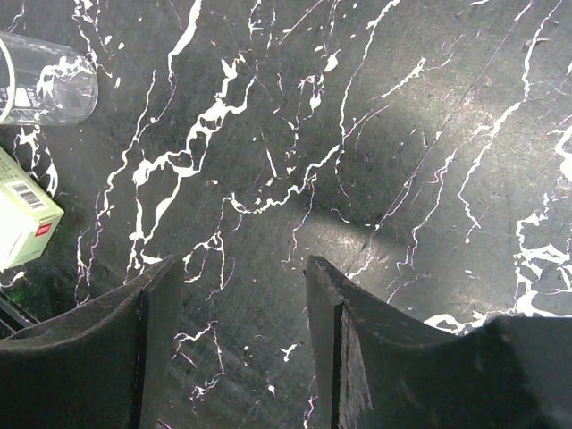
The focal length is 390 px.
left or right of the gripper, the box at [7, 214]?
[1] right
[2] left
2
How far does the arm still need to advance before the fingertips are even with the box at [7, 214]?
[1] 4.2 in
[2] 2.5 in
1
